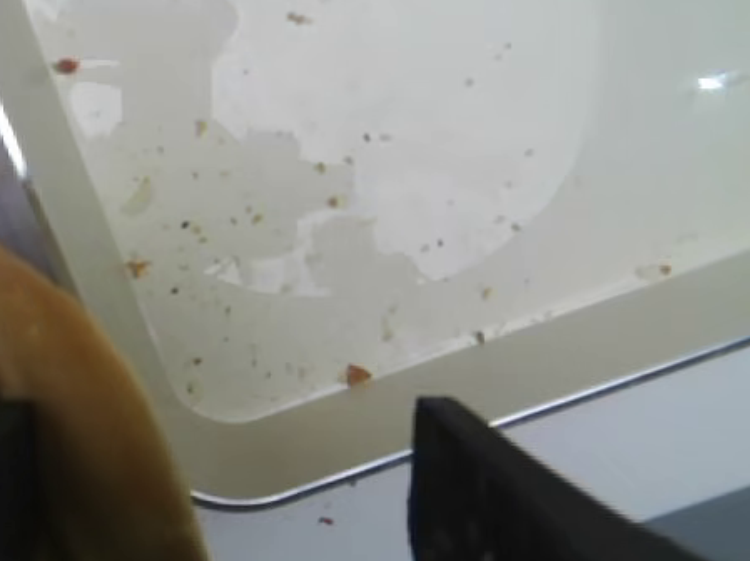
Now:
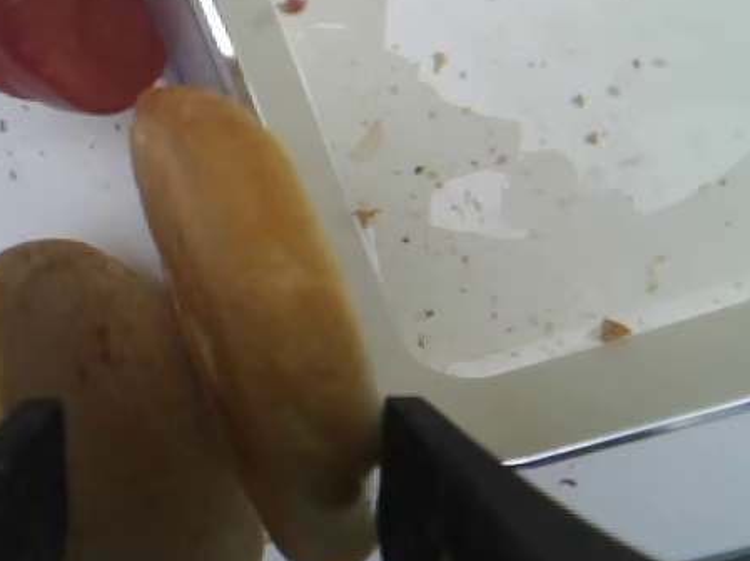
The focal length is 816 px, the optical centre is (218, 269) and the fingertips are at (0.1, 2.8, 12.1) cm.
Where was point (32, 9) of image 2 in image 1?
out of view
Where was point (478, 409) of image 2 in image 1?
[237, 452]
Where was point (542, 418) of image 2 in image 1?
[291, 458]
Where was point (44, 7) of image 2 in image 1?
out of view
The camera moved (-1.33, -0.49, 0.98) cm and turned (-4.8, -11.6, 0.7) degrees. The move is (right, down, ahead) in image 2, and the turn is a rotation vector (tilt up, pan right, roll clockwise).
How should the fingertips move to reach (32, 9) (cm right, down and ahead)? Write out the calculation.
Same point in image 1: out of view, so can't triangulate
Estimated depth ≈ 13.2 cm
Right of the camera = (x - centre x) × depth / focal length = (32 - 218) × 13.2 / 816 = -3.0 cm
Down from the camera = (y - centre y) × depth / focal length = (9 - 269) × 13.2 / 816 = -4.2 cm
From the fingertips = (right, down, depth) - fingertips = (-3.0, -4.2, 13.2) - (0.1, 2.8, 12.1) = (-3.1, -7.0, 1.1) cm
Between the fingers? no
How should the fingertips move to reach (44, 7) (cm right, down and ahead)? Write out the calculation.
Same point in image 1: out of view, so can't triangulate
Estimated depth ≈ 13.4 cm
Right of the camera = (x - centre x) × depth / focal length = (44 - 218) × 13.4 / 816 = -2.9 cm
Down from the camera = (y - centre y) × depth / focal length = (7 - 269) × 13.4 / 816 = -4.3 cm
From the fingertips = (right, down, depth) - fingertips = (-2.9, -4.3, 13.4) - (0.1, 2.8, 12.1) = (-3.0, -7.1, 1.3) cm
Between the fingers? no
